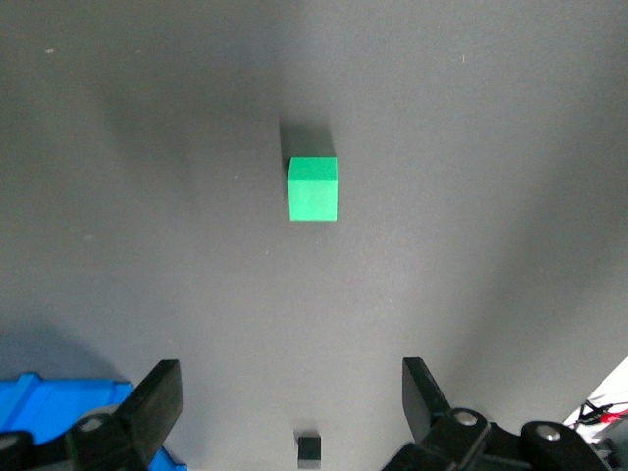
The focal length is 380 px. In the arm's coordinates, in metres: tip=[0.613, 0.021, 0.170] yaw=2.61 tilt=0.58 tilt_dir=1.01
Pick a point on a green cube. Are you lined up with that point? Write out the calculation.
Green cube: at (312, 176)
Spot straight below the gripper: (304, 205)
Offset right in the picture ≈ 0.007 m
Offset up in the picture ≈ 0.020 m
Picture right, in the arm's axes = (cos(yaw), sin(yaw)) = (cos(2.61), sin(2.61)) = (-0.862, 0.507)
Picture up, in the arm's axes = (-sin(yaw), cos(yaw)) = (-0.507, -0.862)
Move = offset right × picture right + offset up × picture up = 0.007 × (-0.862, 0.507) + 0.020 × (-0.507, -0.862) = (-0.016, -0.014) m
Goal = tip + move = (0.613, 0.021) + (-0.016, -0.014) = (0.597, 0.007) m
Distance to move = √((-0.016)² + (-0.014)²) = 0.021 m
Lined up (within 0.02 m)? 0.021 ≥ 0.02, so no
